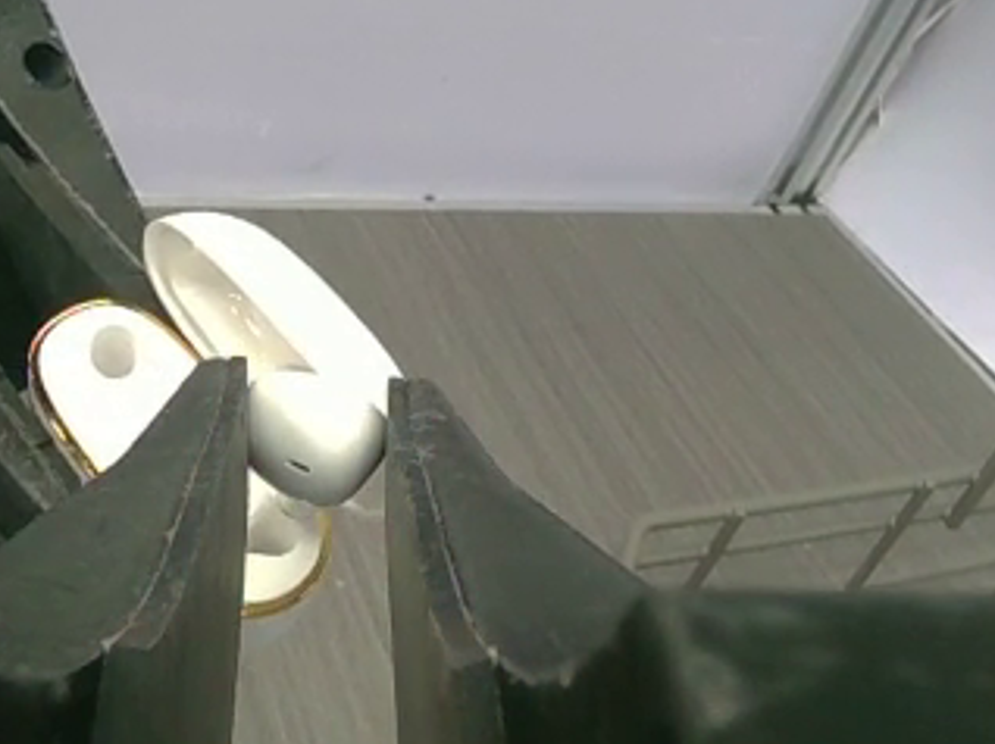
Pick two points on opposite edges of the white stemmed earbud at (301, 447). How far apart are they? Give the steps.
Physical size ≈ 1.4 cm
Edge pixels: (278, 490), (336, 386)
Size in pixels = sqrt((336 - 278)^2 + (490 - 386)^2) = 119 px
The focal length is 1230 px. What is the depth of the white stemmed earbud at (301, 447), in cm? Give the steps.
Depth = focal length * physical size / size in pixels = 1230 * 1.4 / 119 = 14.5 cm
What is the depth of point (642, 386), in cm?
68.8
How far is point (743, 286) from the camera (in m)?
0.794
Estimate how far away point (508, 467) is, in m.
0.609
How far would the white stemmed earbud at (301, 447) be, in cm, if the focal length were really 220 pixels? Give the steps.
Depth = focal length * physical size / size in pixels = 220 * 1.4 / 119 = 2.6 cm
